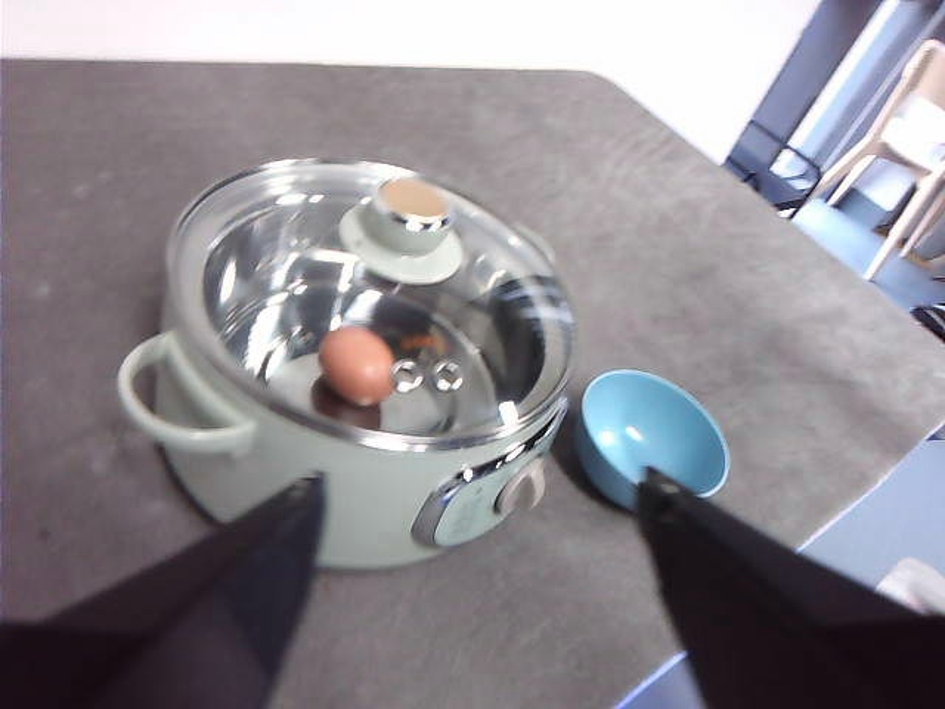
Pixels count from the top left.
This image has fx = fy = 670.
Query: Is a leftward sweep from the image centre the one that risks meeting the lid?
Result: yes
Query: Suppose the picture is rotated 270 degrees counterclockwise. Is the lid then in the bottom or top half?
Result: top
